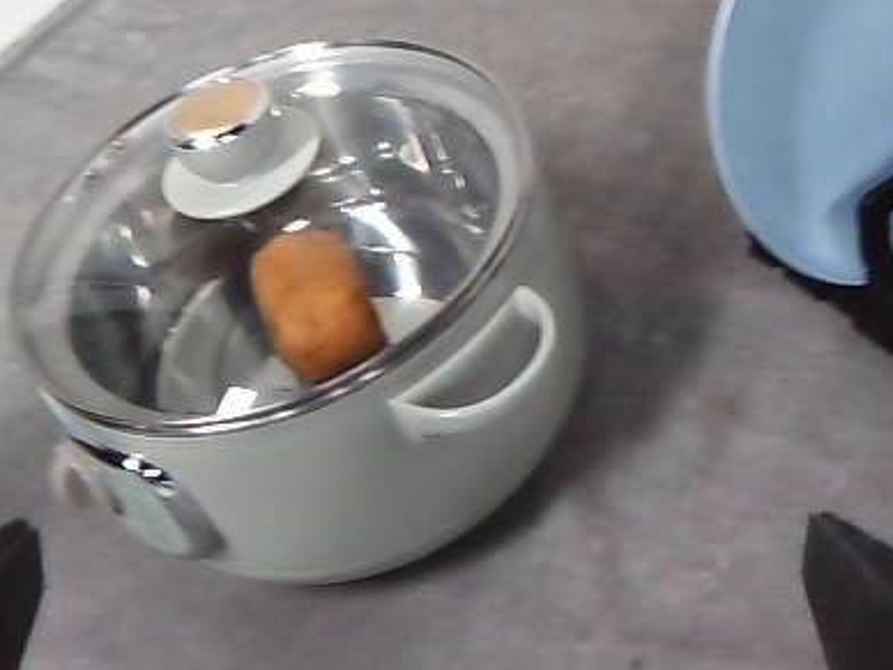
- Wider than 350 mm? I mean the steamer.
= no
